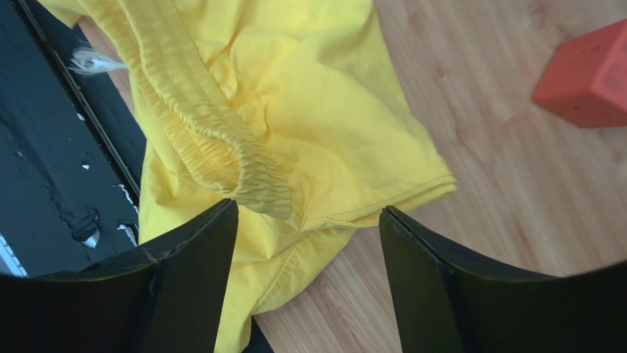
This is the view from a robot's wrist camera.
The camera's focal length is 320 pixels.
Input: right or left: which way should the orange plug cube @ (580, 93) be moved, in this photo, to come into line with the gripper?
Options: left | right
Output: left
Input: To get the orange plug cube @ (580, 93) over to the fabric @ (284, 131), would it have to go right or left in the image?
Options: right | left
Output: left
